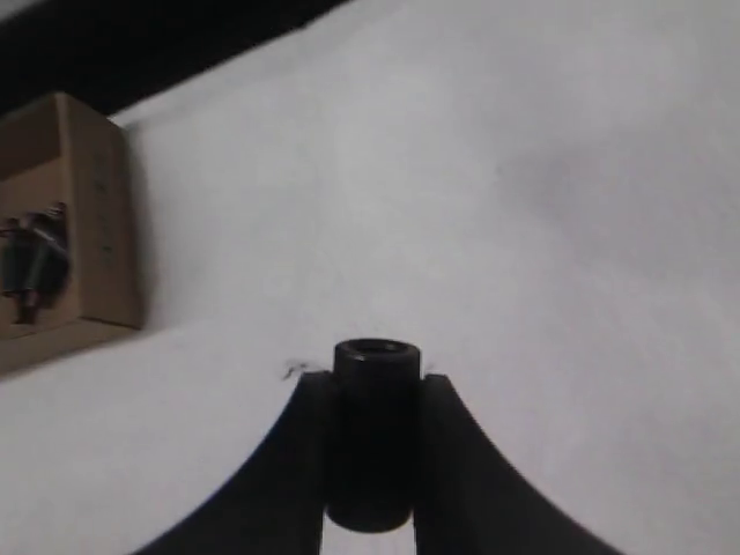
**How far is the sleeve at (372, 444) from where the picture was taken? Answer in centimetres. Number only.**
10.2

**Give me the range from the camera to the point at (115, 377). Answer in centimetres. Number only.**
39.3

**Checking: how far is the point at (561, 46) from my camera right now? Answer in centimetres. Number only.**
34.0

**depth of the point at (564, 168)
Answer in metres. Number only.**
0.321

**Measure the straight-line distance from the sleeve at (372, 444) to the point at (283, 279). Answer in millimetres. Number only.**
272

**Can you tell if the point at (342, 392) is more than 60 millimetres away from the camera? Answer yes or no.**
yes

